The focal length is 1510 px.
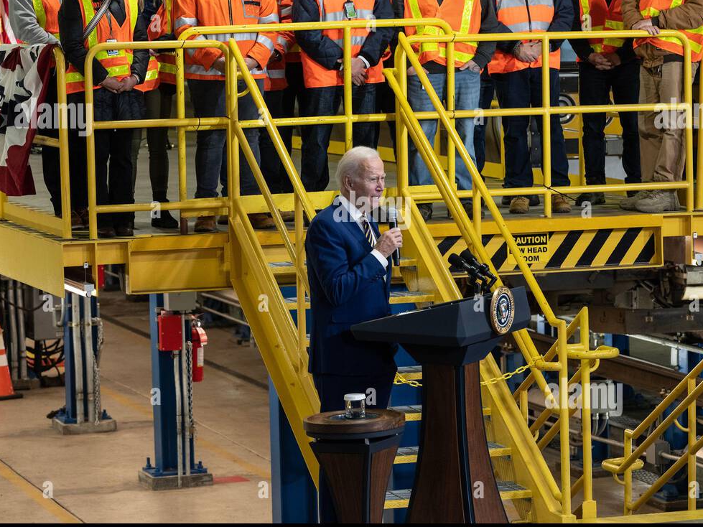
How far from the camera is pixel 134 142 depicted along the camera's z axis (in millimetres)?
9542

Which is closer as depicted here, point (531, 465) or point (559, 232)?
point (531, 465)

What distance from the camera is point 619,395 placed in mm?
15303

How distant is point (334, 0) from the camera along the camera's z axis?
32.0 ft

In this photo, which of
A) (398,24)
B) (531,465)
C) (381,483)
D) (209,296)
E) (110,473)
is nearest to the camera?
(381,483)

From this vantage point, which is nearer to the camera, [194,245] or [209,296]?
[194,245]

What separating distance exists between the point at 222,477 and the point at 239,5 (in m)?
6.79

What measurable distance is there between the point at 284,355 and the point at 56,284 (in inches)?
57.5

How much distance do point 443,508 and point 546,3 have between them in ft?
15.3

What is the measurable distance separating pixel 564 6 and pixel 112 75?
3371mm

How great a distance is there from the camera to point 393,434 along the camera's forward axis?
21.9 feet

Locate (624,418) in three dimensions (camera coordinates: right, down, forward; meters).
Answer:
(2.76, 1.57, 15.25)

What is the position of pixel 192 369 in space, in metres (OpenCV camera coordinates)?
(-1.56, 1.04, 14.81)

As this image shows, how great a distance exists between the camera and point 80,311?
55.1 feet

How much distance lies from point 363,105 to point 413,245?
1.34 metres

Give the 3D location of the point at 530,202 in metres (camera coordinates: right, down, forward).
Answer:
(1.27, -0.44, 10.71)

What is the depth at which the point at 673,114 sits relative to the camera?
10100mm

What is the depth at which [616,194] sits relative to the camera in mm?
11406

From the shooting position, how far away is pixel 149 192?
38.4ft

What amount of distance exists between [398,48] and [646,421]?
2848 mm

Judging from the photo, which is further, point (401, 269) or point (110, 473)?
point (110, 473)

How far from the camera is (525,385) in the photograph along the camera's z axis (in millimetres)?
8638

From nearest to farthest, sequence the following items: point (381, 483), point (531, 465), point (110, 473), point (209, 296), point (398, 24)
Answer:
point (381, 483) < point (531, 465) < point (398, 24) < point (110, 473) < point (209, 296)
